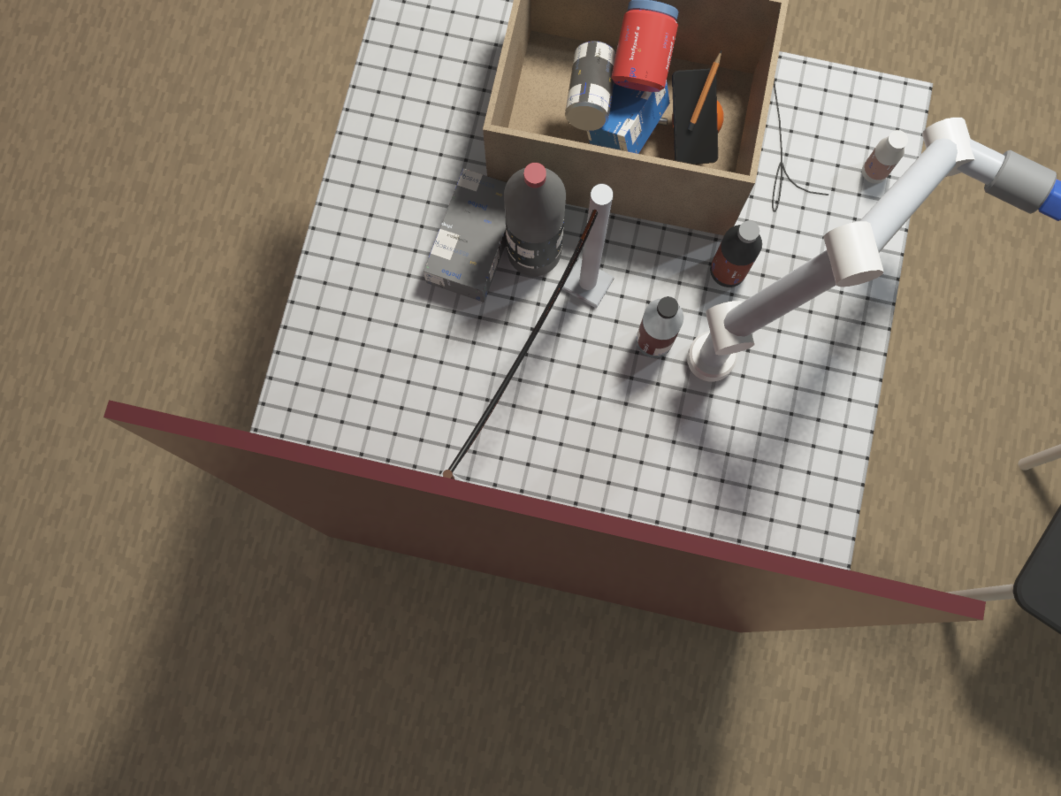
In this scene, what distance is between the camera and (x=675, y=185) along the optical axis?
1705 millimetres

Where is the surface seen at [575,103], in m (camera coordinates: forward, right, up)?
(1.686, 0.066, 0.434)

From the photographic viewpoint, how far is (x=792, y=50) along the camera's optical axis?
9.555 feet

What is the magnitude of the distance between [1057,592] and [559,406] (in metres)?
1.086

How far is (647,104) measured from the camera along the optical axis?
1.746 metres

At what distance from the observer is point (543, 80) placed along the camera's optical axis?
6.269ft

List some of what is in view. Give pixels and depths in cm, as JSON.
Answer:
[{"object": "can", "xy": [591, 86], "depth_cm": 169.1}, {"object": "box", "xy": [469, 237], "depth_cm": 179.3}]

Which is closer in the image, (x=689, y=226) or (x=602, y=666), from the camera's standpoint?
(x=689, y=226)

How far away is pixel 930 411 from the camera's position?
271.6 cm

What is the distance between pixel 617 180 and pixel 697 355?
0.971 feet

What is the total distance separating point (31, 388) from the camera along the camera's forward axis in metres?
2.728

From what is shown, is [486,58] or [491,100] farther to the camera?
[486,58]

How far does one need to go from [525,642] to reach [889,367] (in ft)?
3.554

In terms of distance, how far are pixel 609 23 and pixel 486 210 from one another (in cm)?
37.3

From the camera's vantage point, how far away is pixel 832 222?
1.861m

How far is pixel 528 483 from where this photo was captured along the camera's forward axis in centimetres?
177.2

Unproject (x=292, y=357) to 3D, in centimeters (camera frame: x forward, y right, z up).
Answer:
(181.4, -37.8, 6.4)

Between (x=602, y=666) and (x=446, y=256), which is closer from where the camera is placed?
(x=446, y=256)
